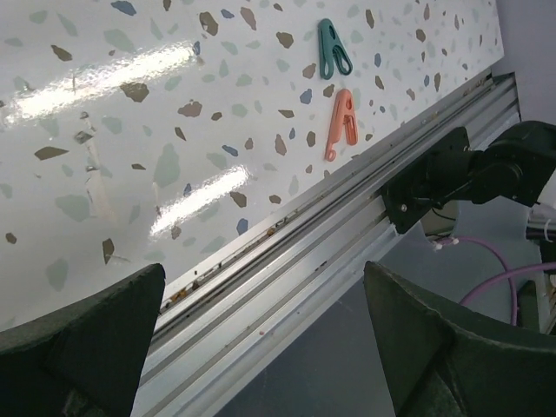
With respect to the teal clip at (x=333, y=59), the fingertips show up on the left side of the frame.
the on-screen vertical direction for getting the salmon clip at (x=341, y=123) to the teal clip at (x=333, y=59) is up
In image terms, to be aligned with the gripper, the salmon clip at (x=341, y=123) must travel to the left.
